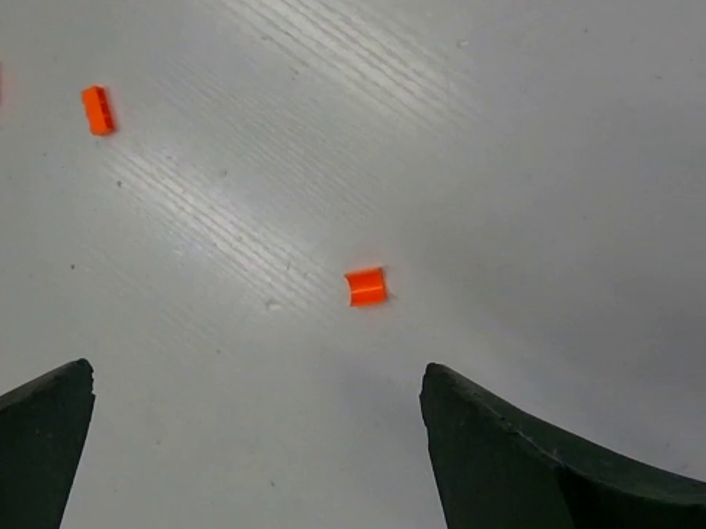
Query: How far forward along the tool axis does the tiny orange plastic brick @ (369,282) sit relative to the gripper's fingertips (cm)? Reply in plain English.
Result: Measured along the approach axis, the fingertips are short of the tiny orange plastic brick @ (369,282) by 10.0 cm.
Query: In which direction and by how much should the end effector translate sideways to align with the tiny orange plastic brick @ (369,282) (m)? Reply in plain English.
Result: The lateral move that lines the hand up with the tiny orange plastic brick @ (369,282) is 0.049 m right.
